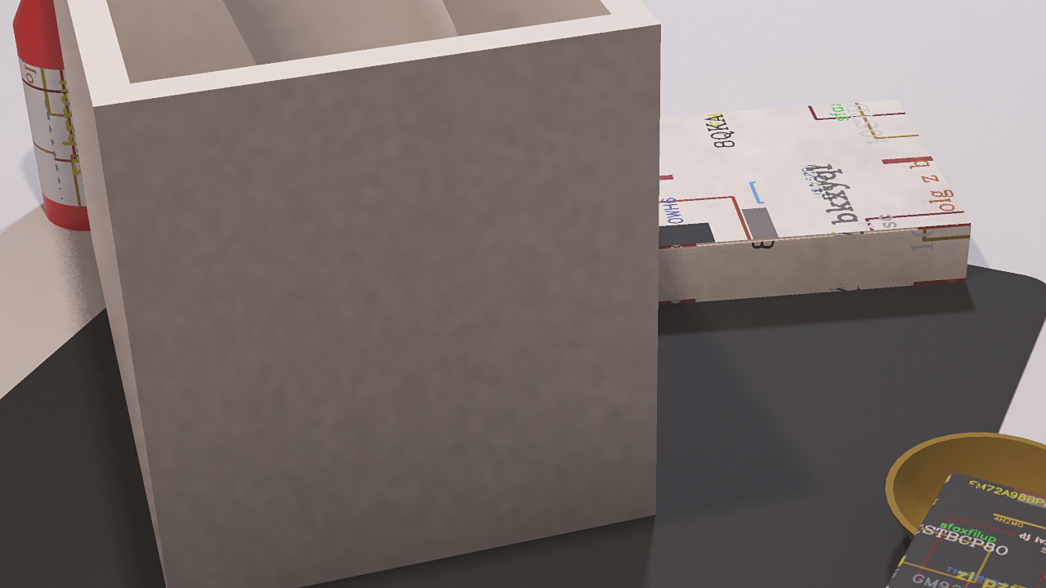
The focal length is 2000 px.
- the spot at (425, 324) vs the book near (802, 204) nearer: The spot at (425, 324).
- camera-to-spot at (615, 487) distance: 812 mm.
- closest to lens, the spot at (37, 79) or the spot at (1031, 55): The spot at (37, 79).
